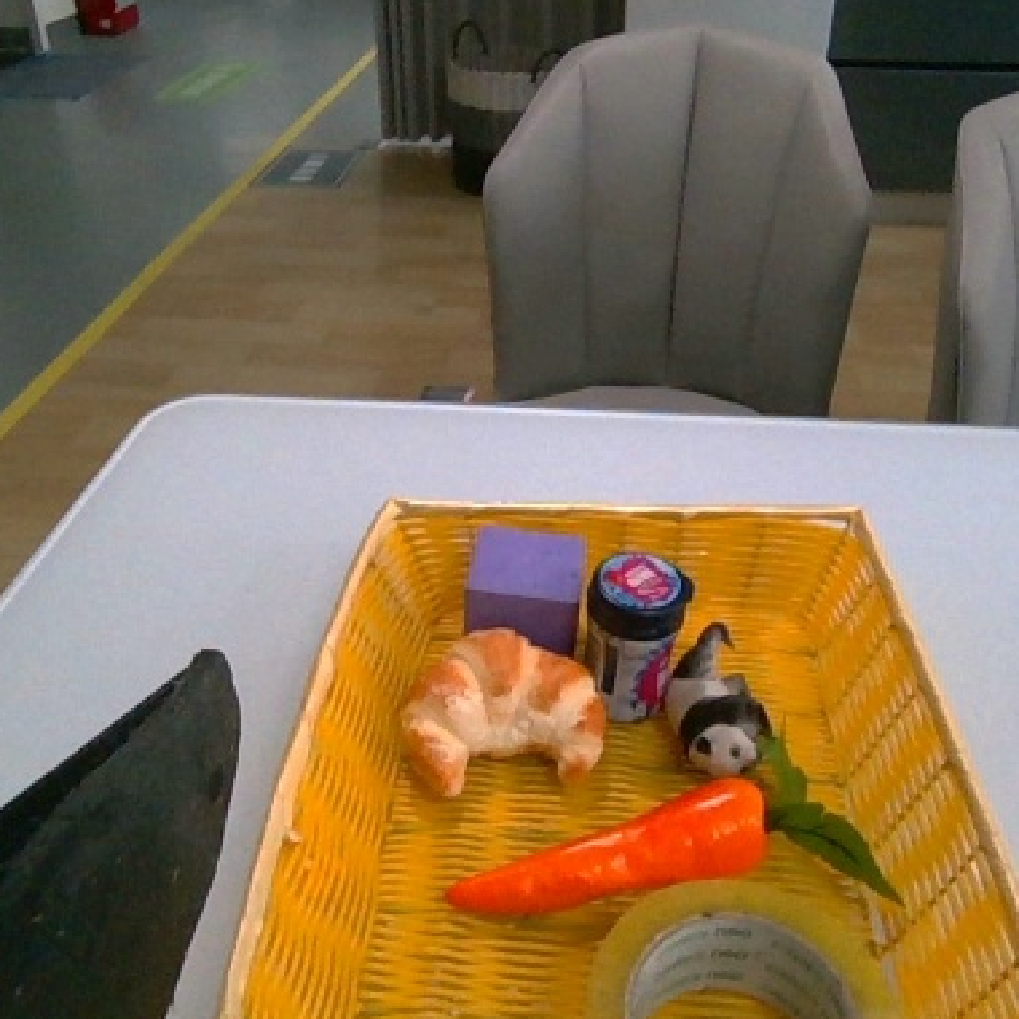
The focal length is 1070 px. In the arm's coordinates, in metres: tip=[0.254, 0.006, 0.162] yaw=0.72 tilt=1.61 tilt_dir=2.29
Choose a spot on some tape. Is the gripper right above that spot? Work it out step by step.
Tape: at (746, 996)
Going straight down, the gripper lands: below the image
Error right in the image ≈ 0.075 m
Error up in the image ≈ 0.198 m
Image right, in the arm's axes = (cos(yaw), sin(yaw)) = (cos(0.72), sin(0.72)) = (0.752, 0.659)
Image up, in the arm's axes = (-sin(yaw), cos(yaw)) = (-0.659, 0.752)
Move = error right × image right + error up × image up = 0.075 × (0.752, 0.659) + 0.198 × (-0.659, 0.752) = (-0.074, 0.198) m
Target = tip + move = (0.254, 0.006) + (-0.074, 0.198) = (0.180, 0.204) m
Distance to move = √((-0.074)² + 0.198²) = 0.211 m
Lined up (within 0.02 m)? 0.211 ≥ 0.02, so no
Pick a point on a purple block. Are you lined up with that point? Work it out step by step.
Purple block: at (526, 588)
Going straight down, the gripper lands: below the image
Error right in the image ≈ -0.018 m
Error up in the image ≈ 0.365 m
Image right, in the arm's axes = (cos(yaw), sin(yaw)) = (cos(0.72), sin(0.72)) = (0.752, 0.659)
Image up, in the arm's axes = (-sin(yaw), cos(yaw)) = (-0.659, 0.752)
Move = error right × image right + error up × image up = -0.018 × (0.752, 0.659) + 0.365 × (-0.659, 0.752) = (-0.254, 0.263) m
Target = tip + move = (0.254, 0.006) + (-0.254, 0.263) = (0.000, 0.269) m
Distance to move = √((-0.254)² + 0.263²) = 0.366 m
Lined up (within 0.02 m)? 0.366 ≥ 0.02, so no
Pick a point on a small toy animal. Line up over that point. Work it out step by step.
Small toy animal: at (720, 730)
Going straight down, the gripper lands: below the image
Error right in the image ≈ 0.075 m
Error up in the image ≈ 0.305 m
Image right, in the arm's axes = (cos(yaw), sin(yaw)) = (cos(0.72), sin(0.72)) = (0.752, 0.659)
Image up, in the arm's axes = (-sin(yaw), cos(yaw)) = (-0.659, 0.752)
Move = error right × image right + error up × image up = 0.075 × (0.752, 0.659) + 0.305 × (-0.659, 0.752) = (-0.145, 0.279) m
Target = tip + move = (0.254, 0.006) + (-0.145, 0.279) = (0.109, 0.285) m
Distance to move = √((-0.145)² + 0.279²) = 0.314 m
Lined up before the move (within 0.02 m)? 0.314 ≥ 0.02, so no
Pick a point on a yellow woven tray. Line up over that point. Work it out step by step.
Yellow woven tray: at (307, 891)
Going straight down, the gripper lands: below the image
Error right in the image ≈ -0.097 m
Error up in the image ≈ 0.206 m
Image right, in the arm's axes = (cos(yaw), sin(yaw)) = (cos(0.72), sin(0.72)) = (0.752, 0.659)
Image up, in the arm's axes = (-sin(yaw), cos(yaw)) = (-0.659, 0.752)
Move = error right × image right + error up × image up = -0.097 × (0.752, 0.659) + 0.206 × (-0.659, 0.752) = (-0.209, 0.091) m
Target = tip + move = (0.254, 0.006) + (-0.209, 0.091) = (0.045, 0.097) m
Distance to move = √((-0.209)² + 0.091²) = 0.228 m
Lined up before the move (within 0.02 m)? 0.228 ≥ 0.02, so no
